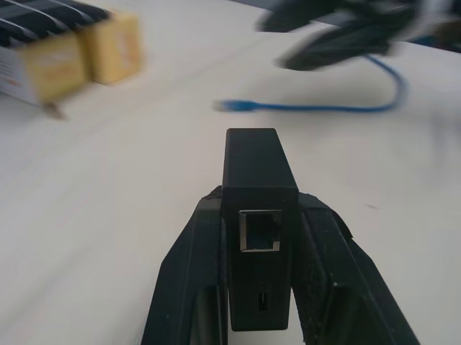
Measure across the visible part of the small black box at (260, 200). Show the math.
Physical span ≈ 6.8 cm
Opposite edges: (260, 129), (260, 329)
Span in pixels = 329 − 129 = 200 px
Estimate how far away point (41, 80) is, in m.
0.243
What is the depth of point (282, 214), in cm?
7.3
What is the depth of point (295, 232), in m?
0.074
